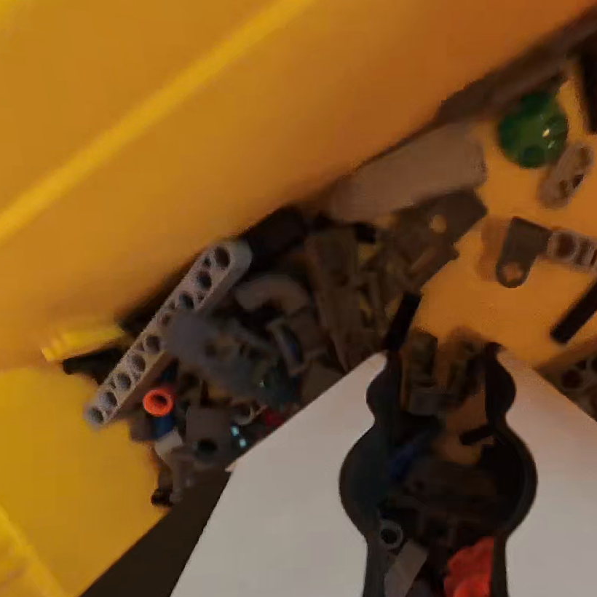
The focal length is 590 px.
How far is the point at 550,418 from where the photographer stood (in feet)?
0.315

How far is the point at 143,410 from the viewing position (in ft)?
0.597

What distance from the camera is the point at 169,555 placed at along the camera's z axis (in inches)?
3.22

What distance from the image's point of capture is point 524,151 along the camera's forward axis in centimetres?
13.4

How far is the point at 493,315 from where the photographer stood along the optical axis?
0.145 m

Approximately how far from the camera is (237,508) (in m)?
0.088
